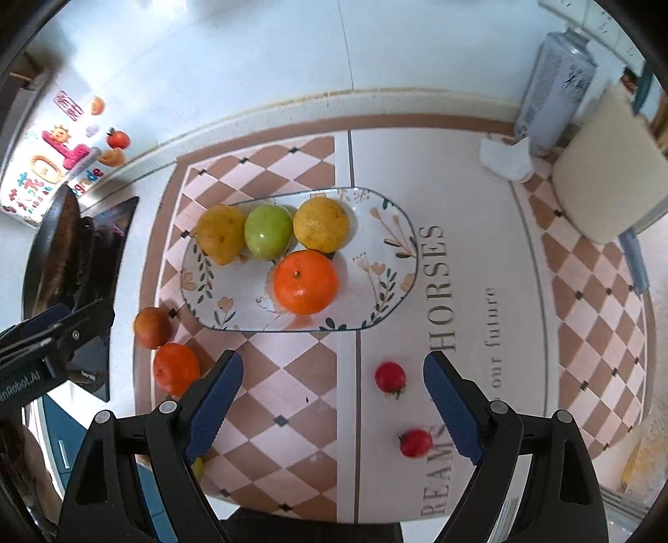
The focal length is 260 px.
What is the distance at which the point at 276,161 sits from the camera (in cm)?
34.6

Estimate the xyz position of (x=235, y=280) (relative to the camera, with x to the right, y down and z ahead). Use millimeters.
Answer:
(-116, -4, 294)

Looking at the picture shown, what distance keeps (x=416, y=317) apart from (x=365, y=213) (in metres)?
0.128

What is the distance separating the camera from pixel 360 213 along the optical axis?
0.285m

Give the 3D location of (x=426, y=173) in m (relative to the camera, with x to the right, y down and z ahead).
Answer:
(0.124, -0.144, 0.301)

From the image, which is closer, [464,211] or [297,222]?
[297,222]

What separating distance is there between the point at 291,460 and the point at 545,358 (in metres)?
0.314

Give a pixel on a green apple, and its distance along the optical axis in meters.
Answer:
(268,231), 0.252 meters

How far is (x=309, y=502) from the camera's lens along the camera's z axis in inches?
8.50

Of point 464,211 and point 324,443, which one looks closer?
point 324,443

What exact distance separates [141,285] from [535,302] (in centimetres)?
55.5

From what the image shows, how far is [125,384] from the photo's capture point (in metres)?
0.292

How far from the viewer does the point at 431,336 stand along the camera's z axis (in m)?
0.249

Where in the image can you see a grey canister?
[551,87]

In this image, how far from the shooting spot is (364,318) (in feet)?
0.802

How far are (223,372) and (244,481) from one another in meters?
0.256

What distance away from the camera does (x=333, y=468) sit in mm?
226

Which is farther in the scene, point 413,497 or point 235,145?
point 235,145

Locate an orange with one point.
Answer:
(306, 281)

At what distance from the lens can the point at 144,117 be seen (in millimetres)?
286

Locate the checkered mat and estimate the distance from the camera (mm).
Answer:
[267,376], 265 mm
